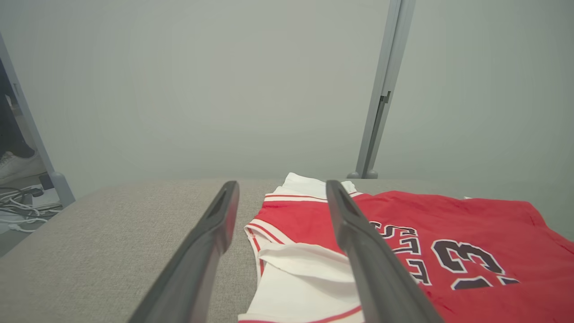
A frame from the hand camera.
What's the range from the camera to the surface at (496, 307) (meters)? About 0.182m.
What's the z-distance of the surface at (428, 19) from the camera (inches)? About 22.6in.
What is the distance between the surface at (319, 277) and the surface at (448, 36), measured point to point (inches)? About 29.8in.
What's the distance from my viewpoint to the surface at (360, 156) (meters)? About 0.737m.
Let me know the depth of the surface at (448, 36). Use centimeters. About 59.5cm.
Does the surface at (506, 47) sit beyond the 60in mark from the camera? No.
